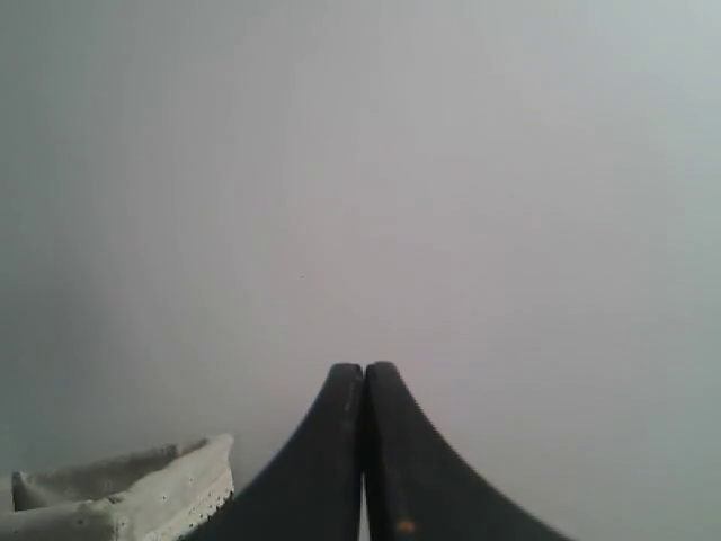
The actual distance between the spot at (261, 154) and the spot at (555, 334) is close to 38.5 centimetres.
From the viewpoint of this photo, the spot at (272, 514) is 6.5 centimetres away.
The vector from the spot at (272, 514) to the spot at (128, 381) has a length of 67.1 centimetres.
